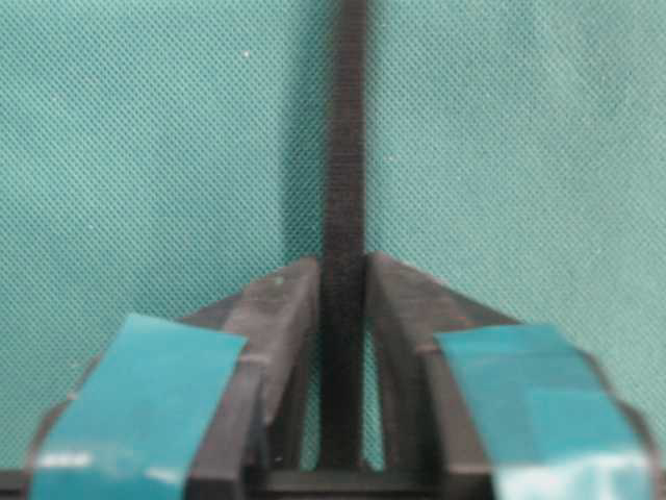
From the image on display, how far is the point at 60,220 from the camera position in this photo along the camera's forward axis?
14.6 cm

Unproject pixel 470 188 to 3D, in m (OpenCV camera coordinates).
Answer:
(0.033, -0.013, 0.145)

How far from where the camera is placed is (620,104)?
14.4cm

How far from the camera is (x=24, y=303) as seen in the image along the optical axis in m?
0.15

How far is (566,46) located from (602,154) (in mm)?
25

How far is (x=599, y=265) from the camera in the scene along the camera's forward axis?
0.14m

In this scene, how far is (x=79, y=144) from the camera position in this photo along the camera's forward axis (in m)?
0.14

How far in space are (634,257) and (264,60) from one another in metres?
0.09

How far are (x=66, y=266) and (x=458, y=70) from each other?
9.6cm

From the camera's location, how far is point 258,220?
145mm

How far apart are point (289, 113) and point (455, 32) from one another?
0.132 ft

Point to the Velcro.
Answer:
(343, 156)

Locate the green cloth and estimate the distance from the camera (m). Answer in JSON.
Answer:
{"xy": [136, 136], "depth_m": 0.145}

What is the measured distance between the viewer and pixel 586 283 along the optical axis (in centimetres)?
14.4

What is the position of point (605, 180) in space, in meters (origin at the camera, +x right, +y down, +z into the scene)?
(0.062, -0.014, 0.144)

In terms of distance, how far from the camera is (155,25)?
0.14m
